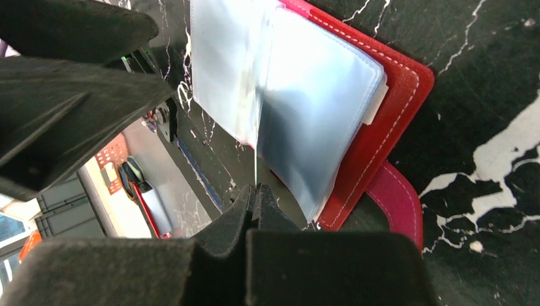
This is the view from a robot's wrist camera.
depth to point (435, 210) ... 11.2 cm
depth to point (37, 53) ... 16.5 cm
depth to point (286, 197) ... 19.7 cm
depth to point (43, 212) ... 203.6 cm
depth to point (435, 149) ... 10.3 cm
